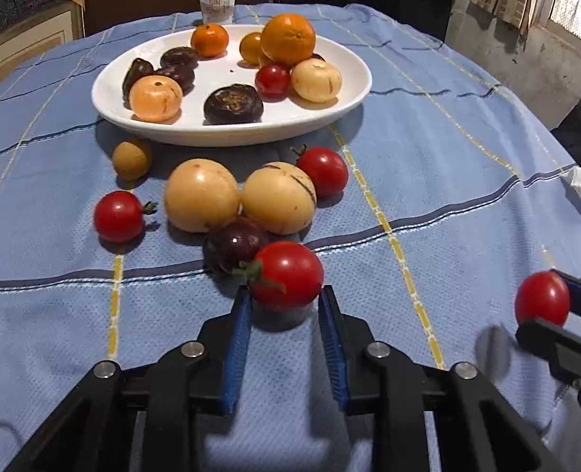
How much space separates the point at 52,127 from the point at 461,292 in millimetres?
376

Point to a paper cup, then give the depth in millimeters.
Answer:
[216,2], 358 millimeters

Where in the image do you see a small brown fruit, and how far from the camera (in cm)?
[131,159], 16.1 cm

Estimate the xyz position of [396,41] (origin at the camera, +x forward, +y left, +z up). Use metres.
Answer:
(0.405, -0.190, 0.338)

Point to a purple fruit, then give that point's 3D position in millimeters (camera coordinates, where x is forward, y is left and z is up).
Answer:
(236, 242), at (127, 24, -3)

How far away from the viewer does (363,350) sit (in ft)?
0.26

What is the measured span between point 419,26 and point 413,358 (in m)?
1.69

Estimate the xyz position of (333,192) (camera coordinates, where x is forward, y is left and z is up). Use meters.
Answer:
(0.171, -0.025, 0.025)

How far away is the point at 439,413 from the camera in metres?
0.07

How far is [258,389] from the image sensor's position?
113 mm

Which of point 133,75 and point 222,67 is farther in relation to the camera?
point 222,67

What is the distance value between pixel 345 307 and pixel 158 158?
0.16m

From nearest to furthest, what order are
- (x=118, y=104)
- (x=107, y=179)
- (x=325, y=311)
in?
1. (x=325, y=311)
2. (x=107, y=179)
3. (x=118, y=104)

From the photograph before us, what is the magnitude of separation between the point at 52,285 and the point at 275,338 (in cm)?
13.1

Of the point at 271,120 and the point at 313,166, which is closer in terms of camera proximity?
the point at 313,166

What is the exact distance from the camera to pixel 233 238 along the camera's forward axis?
0.13 metres

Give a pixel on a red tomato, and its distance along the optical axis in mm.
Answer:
[287,275], 110 mm

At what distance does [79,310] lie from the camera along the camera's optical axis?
0.397ft

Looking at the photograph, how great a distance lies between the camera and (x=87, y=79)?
0.27m

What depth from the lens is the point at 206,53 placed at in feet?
0.90

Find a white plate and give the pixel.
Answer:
(350, 100)

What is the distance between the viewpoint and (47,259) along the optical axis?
134mm
